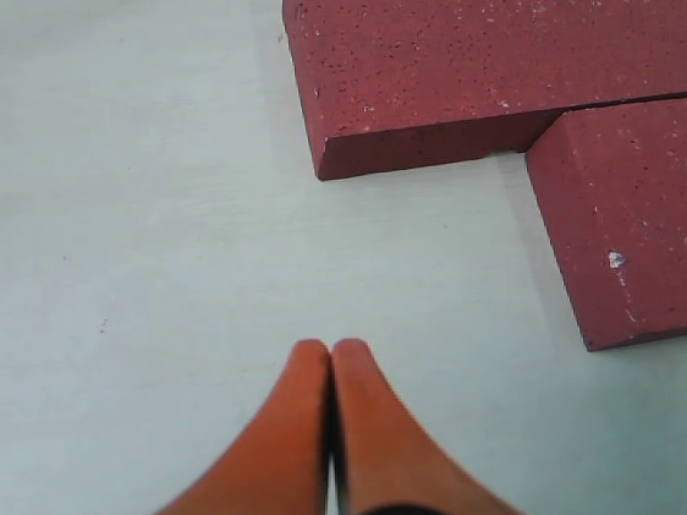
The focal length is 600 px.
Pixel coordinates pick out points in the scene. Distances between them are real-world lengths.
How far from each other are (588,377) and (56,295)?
0.28 m

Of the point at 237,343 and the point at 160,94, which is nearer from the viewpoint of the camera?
the point at 237,343

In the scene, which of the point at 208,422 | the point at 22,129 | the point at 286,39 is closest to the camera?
the point at 208,422

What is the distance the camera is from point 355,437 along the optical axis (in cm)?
8.3

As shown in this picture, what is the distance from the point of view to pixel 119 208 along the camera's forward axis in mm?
318

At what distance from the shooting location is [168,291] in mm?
308

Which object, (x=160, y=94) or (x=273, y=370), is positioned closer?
(x=273, y=370)

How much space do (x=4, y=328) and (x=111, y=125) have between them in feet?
0.40

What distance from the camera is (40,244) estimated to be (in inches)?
12.06

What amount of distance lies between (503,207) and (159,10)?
24.1cm

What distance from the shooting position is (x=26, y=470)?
10.74 inches

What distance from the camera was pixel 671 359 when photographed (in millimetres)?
336

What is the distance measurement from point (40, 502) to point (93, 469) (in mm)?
25

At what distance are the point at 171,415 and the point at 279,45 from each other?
225 millimetres

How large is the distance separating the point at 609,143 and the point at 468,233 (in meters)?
0.09

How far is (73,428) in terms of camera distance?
281 millimetres

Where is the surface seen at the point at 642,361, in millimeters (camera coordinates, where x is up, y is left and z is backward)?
(-55, -159, -333)

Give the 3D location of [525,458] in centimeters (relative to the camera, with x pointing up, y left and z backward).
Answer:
(-9.8, -8.9, -30.7)

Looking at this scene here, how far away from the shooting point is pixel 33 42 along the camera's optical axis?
34.4 cm

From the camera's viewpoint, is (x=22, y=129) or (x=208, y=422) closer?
(x=208, y=422)

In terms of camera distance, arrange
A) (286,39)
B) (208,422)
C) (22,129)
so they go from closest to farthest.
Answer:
(208,422) < (22,129) < (286,39)

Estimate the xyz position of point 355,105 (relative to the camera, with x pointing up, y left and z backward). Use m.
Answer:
(0.077, -0.006, -0.302)

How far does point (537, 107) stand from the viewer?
31.7cm
